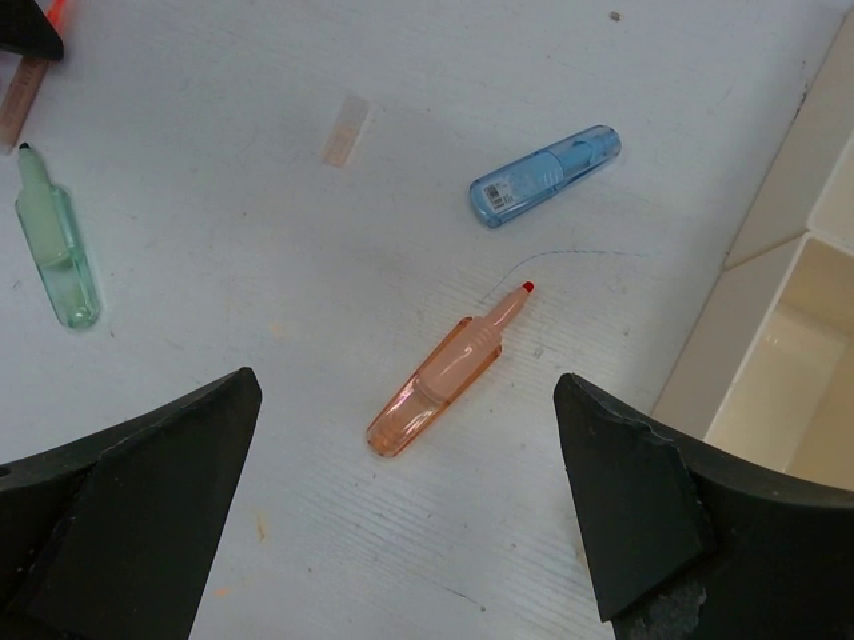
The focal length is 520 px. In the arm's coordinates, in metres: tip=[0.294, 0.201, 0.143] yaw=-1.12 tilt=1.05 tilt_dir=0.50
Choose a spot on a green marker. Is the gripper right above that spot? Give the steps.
Green marker: pixel (43, 206)
Going straight down, the gripper lands at: (433, 397)
Offset right in the picture ≈ -0.222 m
Offset up in the picture ≈ 0.104 m
Picture right, in the arm's axes = (cos(yaw), sin(yaw)) = (cos(-1.12), sin(-1.12)) = (0.436, -0.900)
Picture up, in the arm's axes = (-sin(yaw), cos(yaw)) = (0.900, 0.436)
Move = offset right × picture right + offset up × picture up = -0.222 × (0.436, -0.900) + 0.104 × (0.900, 0.436) = (-0.003, 0.245) m
New position = tip + move = (0.294, 0.201) + (-0.003, 0.245) = (0.291, 0.446) m
Length of the move = √((-0.003)² + 0.245²) = 0.245 m
Lined up (within 0.02 m)? 0.245 ≥ 0.02, so no
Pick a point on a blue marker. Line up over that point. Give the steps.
Blue marker: pixel (529, 180)
Going straight down, the gripper lands at: (433, 397)
Offset right in the picture ≈ 0.049 m
Offset up in the picture ≈ 0.113 m
Picture right, in the arm's axes = (cos(yaw), sin(yaw)) = (cos(-1.12), sin(-1.12)) = (0.436, -0.900)
Picture up, in the arm's axes = (-sin(yaw), cos(yaw)) = (0.900, 0.436)
Move = offset right × picture right + offset up × picture up = 0.049 × (0.436, -0.900) + 0.113 × (0.900, 0.436) = (0.123, 0.005) m
New position = tip + move = (0.294, 0.201) + (0.123, 0.005) = (0.417, 0.206) m
Length of the move = √(0.123² + 0.005²) = 0.123 m
Lined up already (within 0.02 m)? 0.123 ≥ 0.02, so no
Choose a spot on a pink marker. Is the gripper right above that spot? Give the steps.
Pink marker: pixel (470, 347)
Going straight down, the gripper lands at: (433, 397)
Offset right in the picture ≈ 0.019 m
Offset up in the picture ≈ 0.025 m
Picture right, in the arm's axes = (cos(yaw), sin(yaw)) = (cos(-1.12), sin(-1.12)) = (0.436, -0.900)
Picture up, in the arm's axes = (-sin(yaw), cos(yaw)) = (0.900, 0.436)
Move = offset right × picture right + offset up × picture up = 0.019 × (0.436, -0.900) + 0.025 × (0.900, 0.436) = (0.031, -0.006) m
New position = tip + move = (0.294, 0.201) + (0.031, -0.006) = (0.325, 0.195) m
Length of the move = √(0.031² + (-0.006)²) = 0.032 m
Lined up (within 0.02 m)? 0.032 ≥ 0.02, so no
